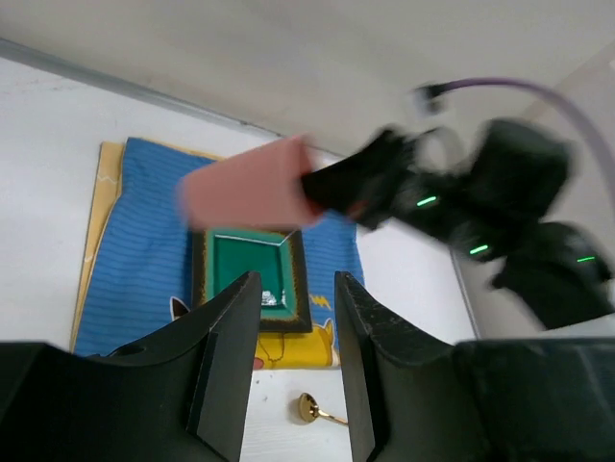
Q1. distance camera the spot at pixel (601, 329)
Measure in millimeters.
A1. I'd say 278 mm.

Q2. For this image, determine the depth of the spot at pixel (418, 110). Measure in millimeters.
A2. The camera is 333 mm from the spot at pixel (418, 110).

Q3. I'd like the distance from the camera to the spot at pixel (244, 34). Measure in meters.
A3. 0.631 m from the camera.

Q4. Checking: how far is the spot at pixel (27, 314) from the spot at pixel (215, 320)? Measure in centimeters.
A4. It's about 48.2 cm.

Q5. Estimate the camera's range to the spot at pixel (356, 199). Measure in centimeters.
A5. The depth is 32.4 cm.

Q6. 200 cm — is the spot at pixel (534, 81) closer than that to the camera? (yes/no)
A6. Yes

